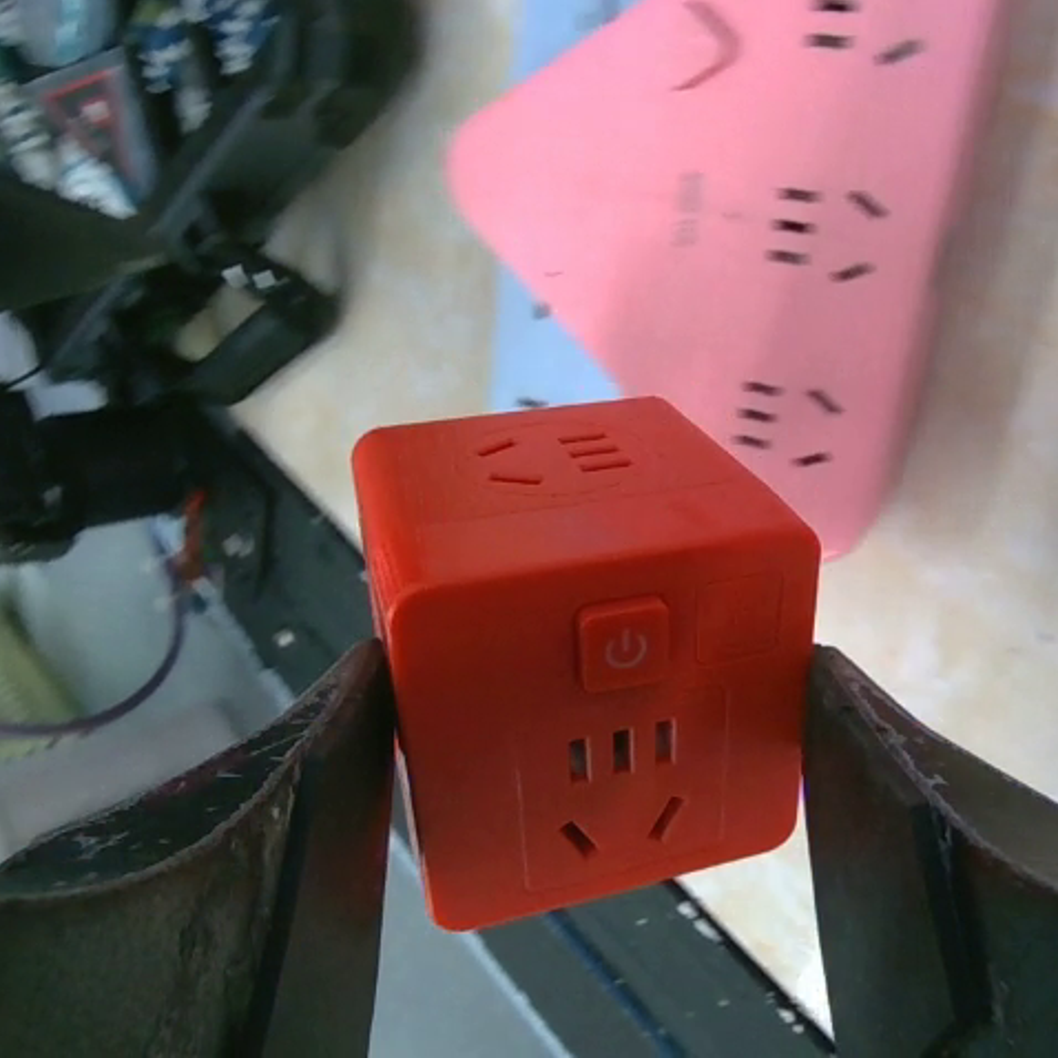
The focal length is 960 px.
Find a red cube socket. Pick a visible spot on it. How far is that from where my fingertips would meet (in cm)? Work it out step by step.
Where the fingertips would meet: pixel (612, 665), depth ≈ 14.9 cm
Red cube socket: pixel (594, 565), depth ≈ 12.0 cm
Forward = object depth − fingertip depth = 12.0 − 14.9 = -2.9 cm
Right of the fingertips ≈ -0.2 cm
Down from the fingertips ≈ -1.6 cm
Total distance = √(forward² + right² + down²) = √((-2.9)² + (-0.2)² + (-1.6)²) = 3.3 cm
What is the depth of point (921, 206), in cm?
18.9
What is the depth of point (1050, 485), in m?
0.213
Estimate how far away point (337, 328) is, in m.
0.404
